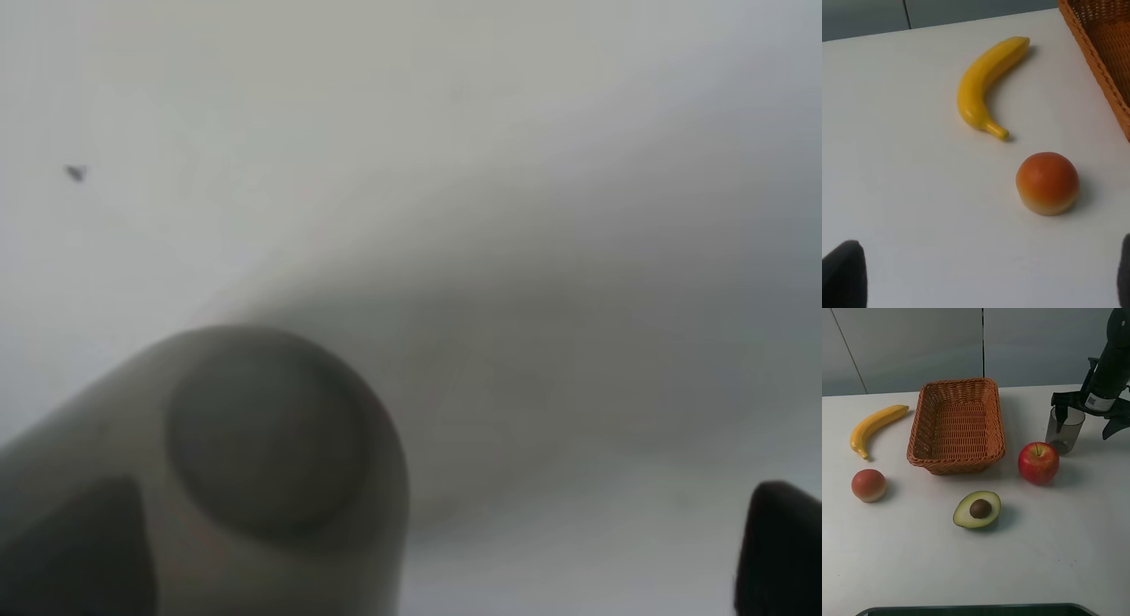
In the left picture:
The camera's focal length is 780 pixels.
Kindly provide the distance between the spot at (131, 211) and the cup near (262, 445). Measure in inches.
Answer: About 2.4 in, straight-line.
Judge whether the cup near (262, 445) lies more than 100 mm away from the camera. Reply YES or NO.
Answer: YES
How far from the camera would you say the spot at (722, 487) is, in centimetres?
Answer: That's 18.4 cm.
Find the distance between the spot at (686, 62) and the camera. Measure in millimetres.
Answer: Looks like 162 mm.
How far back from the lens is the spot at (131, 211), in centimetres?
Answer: Close to 17.7 cm.
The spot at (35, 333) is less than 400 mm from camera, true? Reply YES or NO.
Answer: YES
